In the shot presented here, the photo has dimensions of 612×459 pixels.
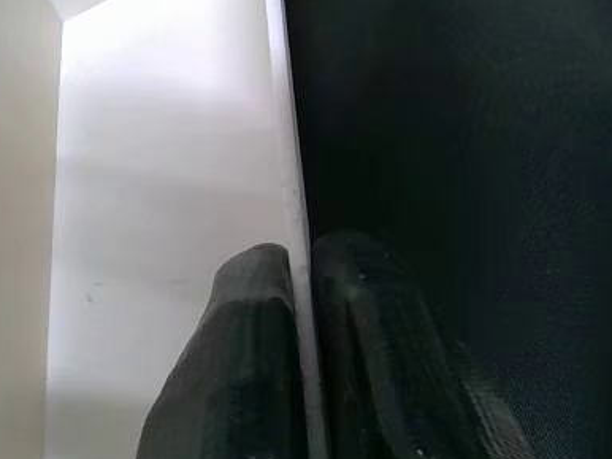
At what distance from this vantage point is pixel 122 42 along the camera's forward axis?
14.9cm

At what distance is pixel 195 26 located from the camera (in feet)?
0.485

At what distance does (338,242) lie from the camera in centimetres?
9.5

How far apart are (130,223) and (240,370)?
0.166 feet

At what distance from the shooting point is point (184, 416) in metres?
0.062

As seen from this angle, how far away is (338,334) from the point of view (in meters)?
0.072

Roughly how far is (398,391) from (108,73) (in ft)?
0.368

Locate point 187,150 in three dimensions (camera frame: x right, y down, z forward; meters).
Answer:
(-0.024, -0.016, 0.131)

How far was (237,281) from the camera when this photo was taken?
0.091 meters

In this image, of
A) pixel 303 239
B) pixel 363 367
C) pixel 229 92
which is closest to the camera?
pixel 363 367

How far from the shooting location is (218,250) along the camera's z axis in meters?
0.121

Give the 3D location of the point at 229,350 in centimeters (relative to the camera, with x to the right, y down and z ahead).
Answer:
(-0.8, 1.2, 6.6)

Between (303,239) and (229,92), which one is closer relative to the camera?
(303,239)

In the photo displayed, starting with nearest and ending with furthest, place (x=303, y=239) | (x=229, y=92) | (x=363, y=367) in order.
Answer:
1. (x=363, y=367)
2. (x=303, y=239)
3. (x=229, y=92)

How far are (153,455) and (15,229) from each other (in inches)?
2.69

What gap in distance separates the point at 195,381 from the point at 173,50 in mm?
100

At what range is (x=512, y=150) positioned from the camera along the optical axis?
0.116 metres

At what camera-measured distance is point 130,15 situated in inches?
5.97

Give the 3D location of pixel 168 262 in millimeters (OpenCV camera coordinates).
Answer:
(-23, 6, 106)

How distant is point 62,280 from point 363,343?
0.061 metres

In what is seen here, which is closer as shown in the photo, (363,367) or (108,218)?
(363,367)

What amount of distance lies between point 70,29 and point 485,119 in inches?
3.92

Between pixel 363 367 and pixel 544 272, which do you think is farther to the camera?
pixel 544 272
